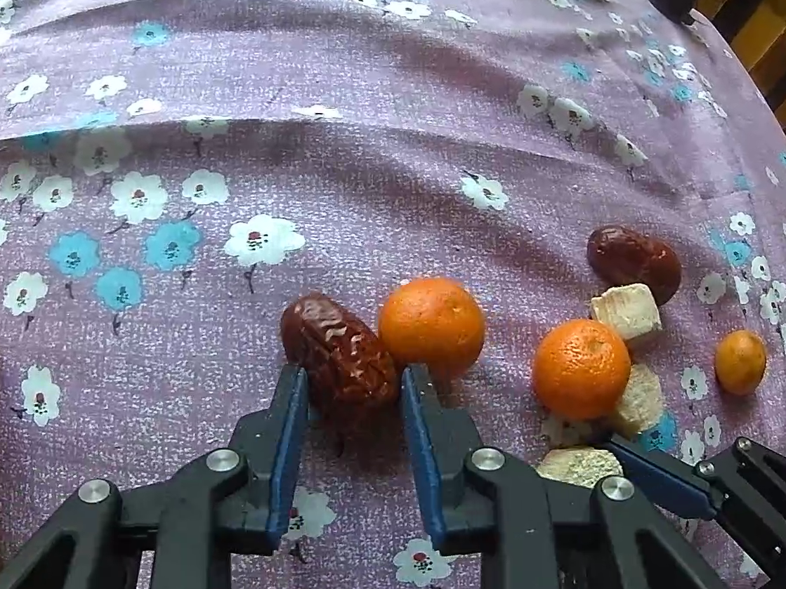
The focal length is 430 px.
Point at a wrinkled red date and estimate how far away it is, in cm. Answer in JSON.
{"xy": [353, 378], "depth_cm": 11.9}
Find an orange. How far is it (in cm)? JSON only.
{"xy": [579, 368], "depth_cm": 12.6}
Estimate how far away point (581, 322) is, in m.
0.14
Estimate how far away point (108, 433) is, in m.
0.12
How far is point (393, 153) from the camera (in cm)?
17.0
